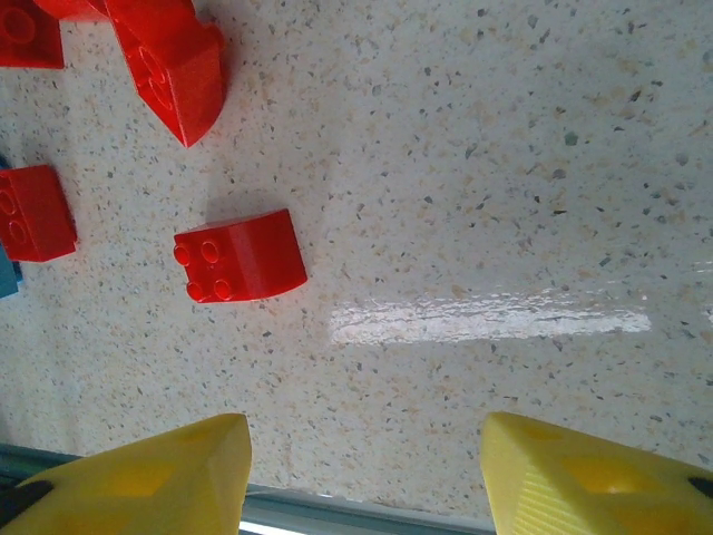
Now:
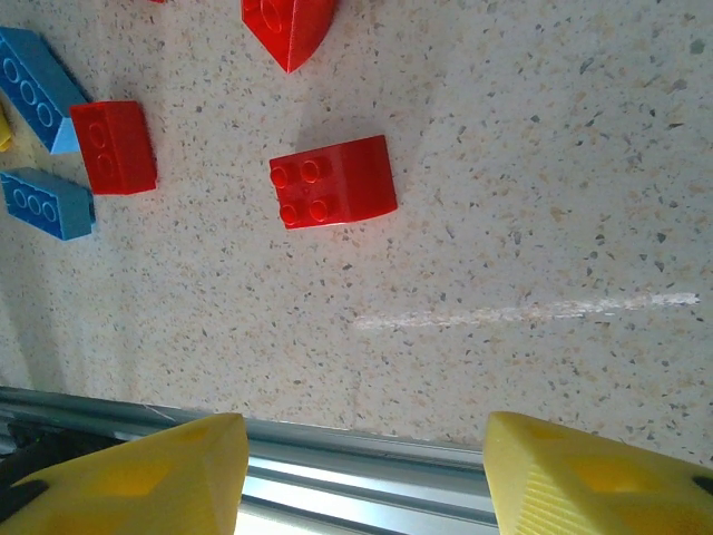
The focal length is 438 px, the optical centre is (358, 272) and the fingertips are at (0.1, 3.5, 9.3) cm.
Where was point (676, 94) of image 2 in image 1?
[557, 182]
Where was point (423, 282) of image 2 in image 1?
[340, 352]
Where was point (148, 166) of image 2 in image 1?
[66, 229]
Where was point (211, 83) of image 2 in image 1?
[118, 149]
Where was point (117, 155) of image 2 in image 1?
[27, 223]
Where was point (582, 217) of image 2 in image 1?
[482, 296]
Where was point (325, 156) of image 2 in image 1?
[225, 236]
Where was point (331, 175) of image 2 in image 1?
[232, 255]
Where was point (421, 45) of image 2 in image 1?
[313, 123]
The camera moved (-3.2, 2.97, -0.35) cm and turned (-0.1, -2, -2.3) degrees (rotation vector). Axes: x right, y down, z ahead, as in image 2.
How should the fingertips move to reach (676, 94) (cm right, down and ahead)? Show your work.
Match in image 1: (557, 182)
Lens distortion: small
Without the rotation = (557, 182) rotated by (0.1, 2, 2.3) degrees = (579, 188)
Shift in x = 579 - 676 = -97 px
Pixels from centre = 579 - 358 = 221 px
Depth = (focal length * move right - pixels from centre * move ahead) / shift = (438 * (-3.2) - 221 * (-0.35)) / (-97) = (-1401.6 - (-77.35)) / (-97) = -1324.25 / (-97) = 13.7 cm
Right of the camera = (x - centre x) * depth / focal length = (676 - 358) * 13.7 / 438 = 9.9 cm
Down from the camera = (y - centre y) * depth / focal length = (94 - 272) * 13.7 / 438 = -5.6 cm
Offset = (right, down, depth) - fingertips = (9.9, -5.6, 13.7) - (0.1, 3.5, 9.3) = (9.8, -9.1, 4.4) cm
If I closed now, would that point be between the fingertips? no
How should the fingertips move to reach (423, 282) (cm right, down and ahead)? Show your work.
Match in image 1: (340, 352)
Lens distortion: small
Without the rotation = (340, 352) rotated by (0.1, 2, 2.3) degrees = (352, 351)
Shift in x = 352 - 423 = -71 px
Pixels from centre = 352 - 358 = -6 px
Depth = (focal length * move right - pixels from centre * move ahead) / shift = (438 * (-3.2) - (-6) * (-0.35)) / (-71) = (-1401.6 - 2.1) / (-71) = -1403.7 / (-71) = 19.8 cm
Right of the camera = (x - centre x) * depth / focal length = (423 - 358) * 19.8 / 438 = 2.9 cm
Down from the camera = (y - centre y) * depth / focal length = (282 - 272) * 19.8 / 438 = 0.5 cm
Offset = (right, down, depth) - fingertips = (2.9, 0.5, 19.8) - (0.1, 3.5, 9.3) = (2.8, -3.0, 10.5) cm
If I closed now, would that point be between the fingertips? no
